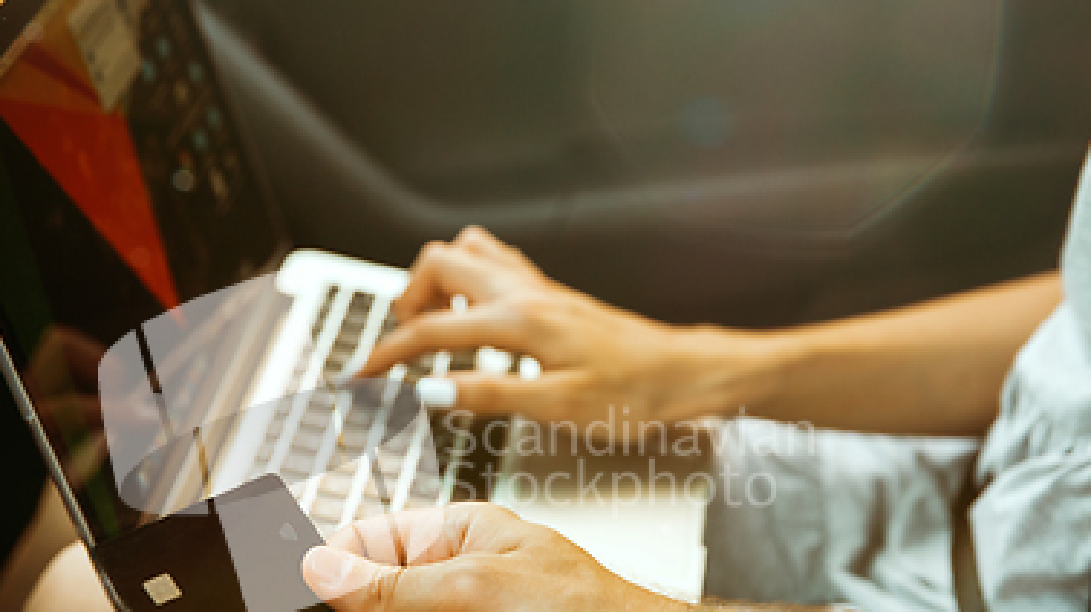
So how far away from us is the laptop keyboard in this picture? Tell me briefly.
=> The distance from the camera to the laptop keyboard is 0.528m.
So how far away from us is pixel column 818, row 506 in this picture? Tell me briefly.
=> The distance from the camera to pixel column 818, row 506 is 0.556m.
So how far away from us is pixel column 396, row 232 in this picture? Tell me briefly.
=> The distance from the camera to pixel column 396, row 232 is 0.721m.
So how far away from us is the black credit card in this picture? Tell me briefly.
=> The distance from the camera to the black credit card is 0.436m.
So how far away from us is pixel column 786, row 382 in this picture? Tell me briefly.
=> The distance from the camera to pixel column 786, row 382 is 0.597m.
